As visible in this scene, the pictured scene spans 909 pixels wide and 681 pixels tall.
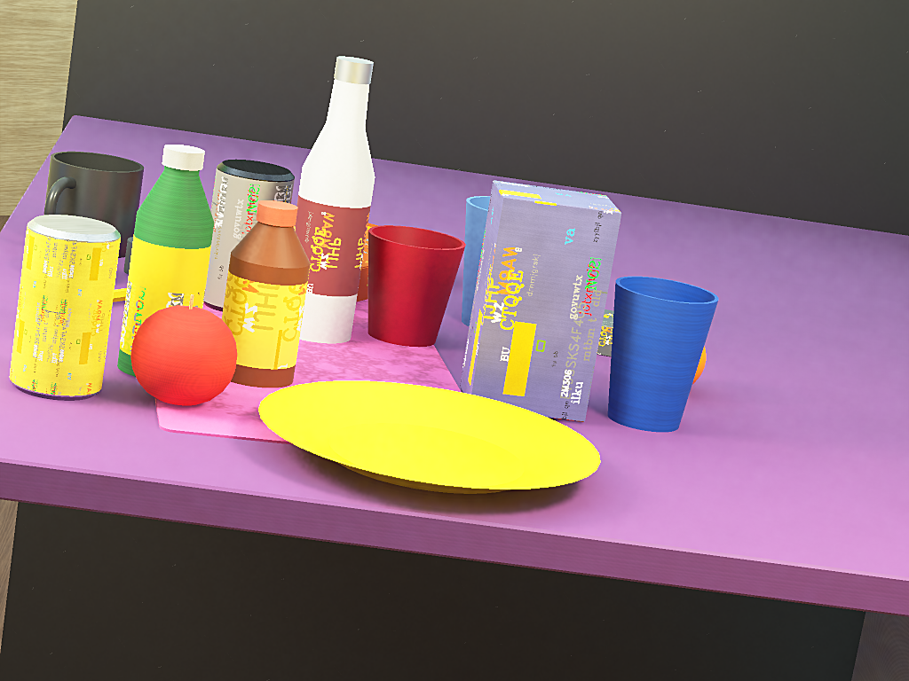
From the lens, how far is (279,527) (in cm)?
157.9

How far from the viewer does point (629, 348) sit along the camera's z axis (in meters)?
1.858

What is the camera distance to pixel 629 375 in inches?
73.35

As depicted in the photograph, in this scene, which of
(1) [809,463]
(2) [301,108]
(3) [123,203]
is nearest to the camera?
(1) [809,463]

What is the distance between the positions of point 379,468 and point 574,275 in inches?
10.64

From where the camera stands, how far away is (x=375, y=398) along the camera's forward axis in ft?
5.846

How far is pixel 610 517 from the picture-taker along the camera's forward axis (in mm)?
1640

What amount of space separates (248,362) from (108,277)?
6.05 inches

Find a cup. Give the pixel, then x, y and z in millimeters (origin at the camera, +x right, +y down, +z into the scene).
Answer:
[656,349], at (156, 7, 1849)

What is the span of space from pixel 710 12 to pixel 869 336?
65.8 centimetres

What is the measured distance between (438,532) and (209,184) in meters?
1.051

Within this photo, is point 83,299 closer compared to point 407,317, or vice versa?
point 83,299

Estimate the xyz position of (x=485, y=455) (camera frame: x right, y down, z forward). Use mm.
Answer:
(22, 82, 1717)

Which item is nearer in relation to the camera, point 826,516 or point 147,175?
point 826,516

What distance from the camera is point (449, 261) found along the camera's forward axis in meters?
1.991

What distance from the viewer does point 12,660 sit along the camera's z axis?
3.017 metres

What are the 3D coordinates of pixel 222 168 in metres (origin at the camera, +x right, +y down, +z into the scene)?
(-0.194, -0.144, 2.004)

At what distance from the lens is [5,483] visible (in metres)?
1.561

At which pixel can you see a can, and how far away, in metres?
(64, 307), 1.684 metres
